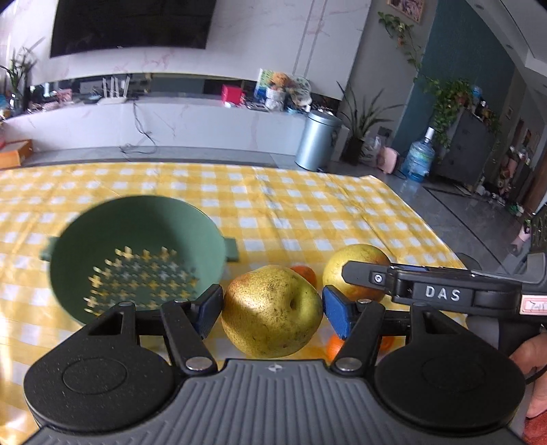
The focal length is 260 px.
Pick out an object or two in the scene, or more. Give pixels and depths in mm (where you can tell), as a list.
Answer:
- round green colander (136,253): 320 mm
- small orange (304,274)

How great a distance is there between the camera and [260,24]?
55.69 inches

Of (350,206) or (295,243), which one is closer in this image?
(295,243)

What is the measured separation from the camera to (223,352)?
0.824ft

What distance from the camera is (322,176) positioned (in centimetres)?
69.0

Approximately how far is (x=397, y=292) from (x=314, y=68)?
2.10 meters

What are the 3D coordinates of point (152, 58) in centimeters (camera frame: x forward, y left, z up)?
(136.3, 86.6, 120.6)

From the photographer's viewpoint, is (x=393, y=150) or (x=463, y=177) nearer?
(x=393, y=150)

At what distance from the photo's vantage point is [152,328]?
90mm

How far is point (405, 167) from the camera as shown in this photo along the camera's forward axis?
2.39 m

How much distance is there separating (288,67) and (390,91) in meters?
1.07

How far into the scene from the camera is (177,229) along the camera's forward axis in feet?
1.05

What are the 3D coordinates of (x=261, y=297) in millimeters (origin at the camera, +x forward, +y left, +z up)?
(133, 7, -36)

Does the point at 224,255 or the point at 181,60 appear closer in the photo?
the point at 224,255

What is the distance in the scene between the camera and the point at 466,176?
104.99 inches

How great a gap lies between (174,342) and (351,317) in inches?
2.85

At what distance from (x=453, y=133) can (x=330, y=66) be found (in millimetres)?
1563

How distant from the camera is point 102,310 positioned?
9.48 inches
